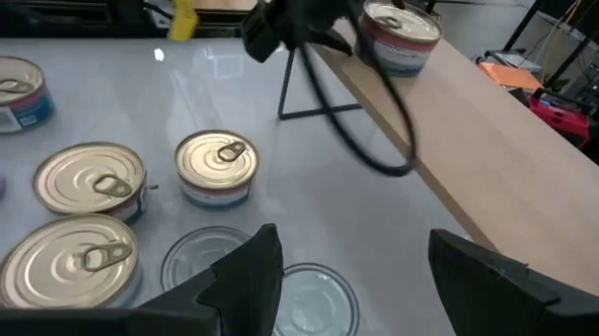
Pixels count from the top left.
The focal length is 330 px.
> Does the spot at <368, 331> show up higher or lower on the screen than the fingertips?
Lower.
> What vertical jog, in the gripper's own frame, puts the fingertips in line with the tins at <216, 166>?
Down: 4.9 cm.
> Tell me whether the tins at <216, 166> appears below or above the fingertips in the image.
Above.
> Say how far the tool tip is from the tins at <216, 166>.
About 27.2 cm.
